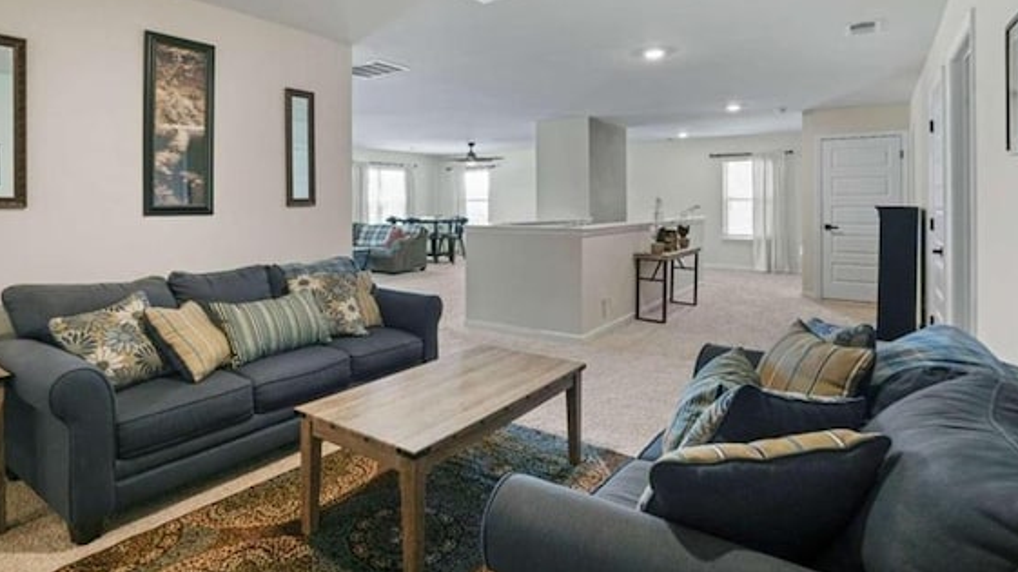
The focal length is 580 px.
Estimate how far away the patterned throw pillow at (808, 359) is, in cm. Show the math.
Endpoints: (763, 355), (864, 380)
True size ≈ 28.3 cm
Apparent size = √((864 − 763)² + (380 − 355)²) = 104 px
Depth = focal length × true size / apparent size = 580 × 28.3 / 104 = 157.8 cm
